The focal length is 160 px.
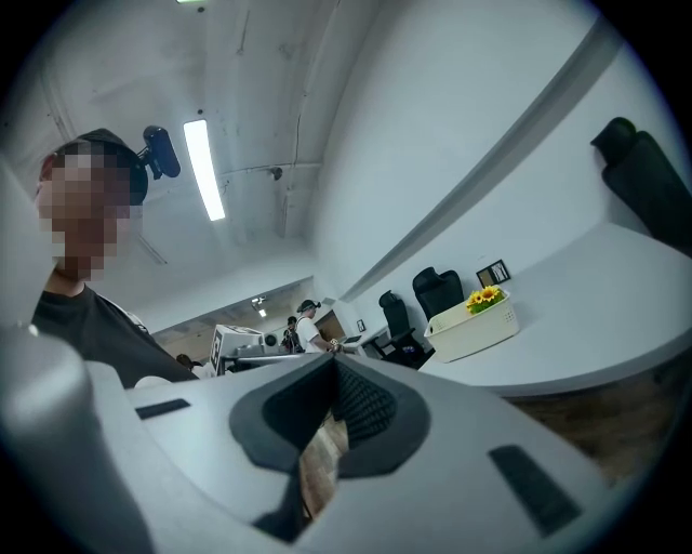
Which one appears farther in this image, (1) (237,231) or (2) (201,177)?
(1) (237,231)

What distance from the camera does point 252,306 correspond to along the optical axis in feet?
15.83

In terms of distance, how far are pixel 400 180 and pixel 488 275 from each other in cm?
99.0

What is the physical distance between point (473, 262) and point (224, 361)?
1.46 metres

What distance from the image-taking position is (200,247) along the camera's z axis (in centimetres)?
236.8

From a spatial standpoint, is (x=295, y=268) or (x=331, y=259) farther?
(x=295, y=268)

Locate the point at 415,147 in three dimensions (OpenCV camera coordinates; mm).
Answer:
(544, -946, 946)

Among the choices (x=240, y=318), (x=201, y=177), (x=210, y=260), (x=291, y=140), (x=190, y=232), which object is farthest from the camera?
(x=240, y=318)

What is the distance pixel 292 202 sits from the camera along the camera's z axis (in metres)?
2.34

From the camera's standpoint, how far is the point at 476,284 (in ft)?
3.46

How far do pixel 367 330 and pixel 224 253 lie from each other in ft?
9.39

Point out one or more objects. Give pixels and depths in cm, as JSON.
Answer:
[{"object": "basket", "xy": [474, 333], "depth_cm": 45.4}]

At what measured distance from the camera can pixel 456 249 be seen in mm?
1118

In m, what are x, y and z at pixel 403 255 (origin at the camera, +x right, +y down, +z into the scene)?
(0.637, -0.220, 1.590)

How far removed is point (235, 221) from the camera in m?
2.24

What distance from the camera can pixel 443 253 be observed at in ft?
4.01

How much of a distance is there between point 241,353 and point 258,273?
9.186ft

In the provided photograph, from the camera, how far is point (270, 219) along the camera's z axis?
2.67m
